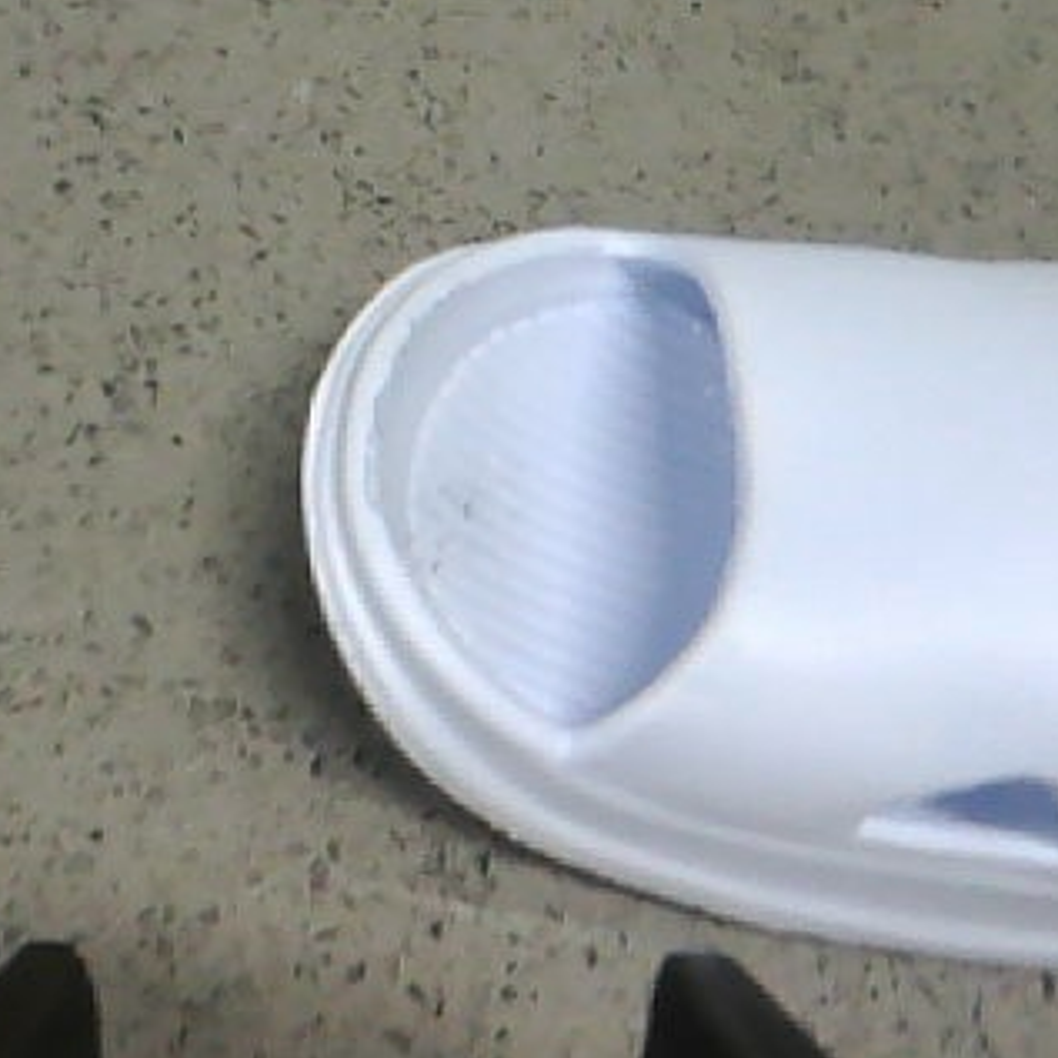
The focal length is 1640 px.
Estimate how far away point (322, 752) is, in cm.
21.0
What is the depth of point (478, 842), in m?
0.212
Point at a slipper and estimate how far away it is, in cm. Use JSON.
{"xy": [892, 599], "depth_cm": 19.1}
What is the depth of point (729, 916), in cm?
21.7
